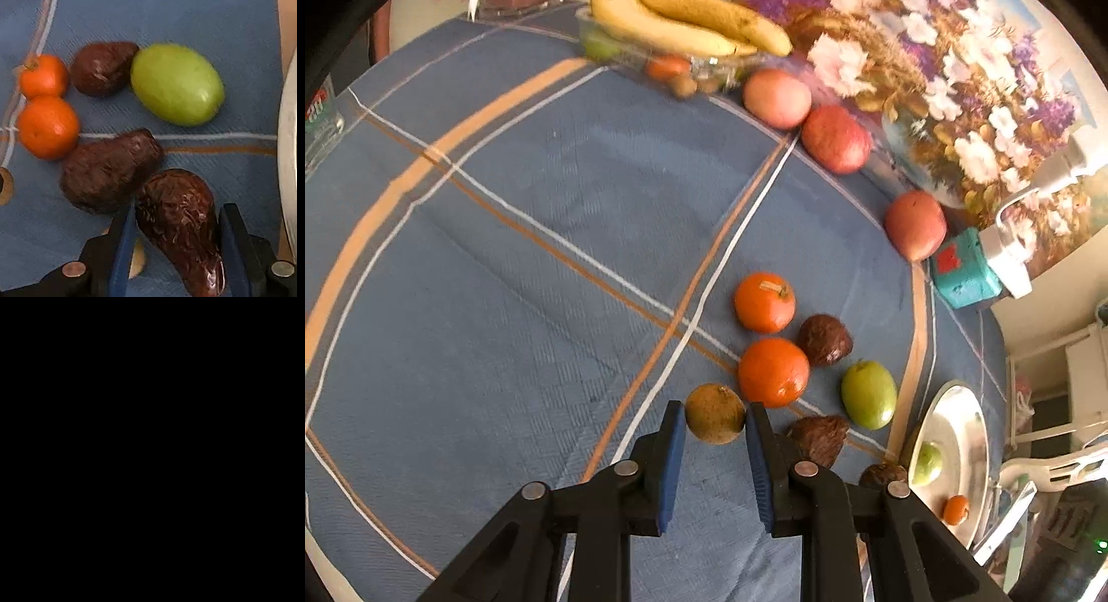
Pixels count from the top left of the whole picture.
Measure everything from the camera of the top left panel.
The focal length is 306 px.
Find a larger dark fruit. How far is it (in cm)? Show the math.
Location: (110, 171)
Opposite edges: (72, 204), (147, 130)
Apparent size = sqrt((147 - 72)^2 + (204 - 130)^2) = 105 px
Actual size ≈ 5.4 cm
Distance = focal length * actual size / apparent size = 306 * 5.4 / 105 = 15.7 cm
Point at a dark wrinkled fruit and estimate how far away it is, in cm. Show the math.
Location: (101, 68)
Opposite edges: (103, 42), (105, 96)
Apparent size = sqrt((105 - 103)^2 + (96 - 42)^2) = 54 px
Actual size ≈ 3.3 cm
Distance = focal length * actual size / apparent size = 306 * 3.3 / 54 = 18.7 cm
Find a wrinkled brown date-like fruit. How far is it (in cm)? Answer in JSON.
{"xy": [183, 230], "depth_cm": 11.1}
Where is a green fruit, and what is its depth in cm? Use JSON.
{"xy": [176, 84], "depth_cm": 14.4}
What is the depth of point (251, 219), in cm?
14.0
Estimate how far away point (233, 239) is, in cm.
9.4
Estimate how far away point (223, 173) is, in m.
0.152
